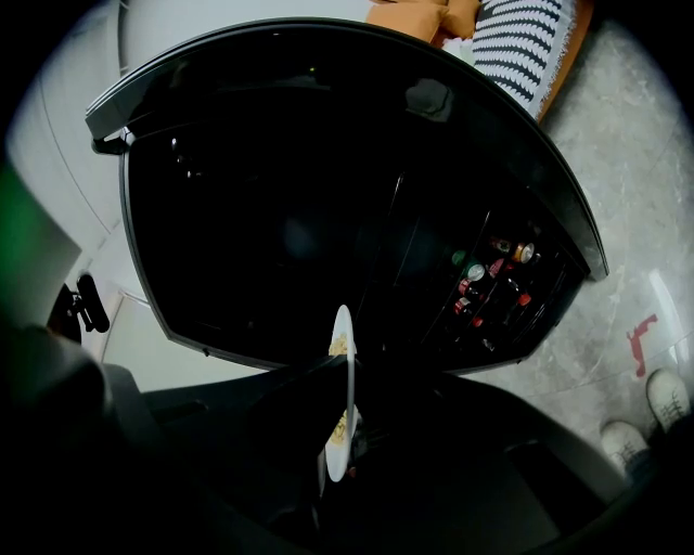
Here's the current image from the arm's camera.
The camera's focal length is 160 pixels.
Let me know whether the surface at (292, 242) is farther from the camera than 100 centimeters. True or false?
false
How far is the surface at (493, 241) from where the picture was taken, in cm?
around 35 centimeters
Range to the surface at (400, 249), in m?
around 0.47 meters
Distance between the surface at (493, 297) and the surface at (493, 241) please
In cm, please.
around 15 centimeters
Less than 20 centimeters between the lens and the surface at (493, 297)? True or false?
false
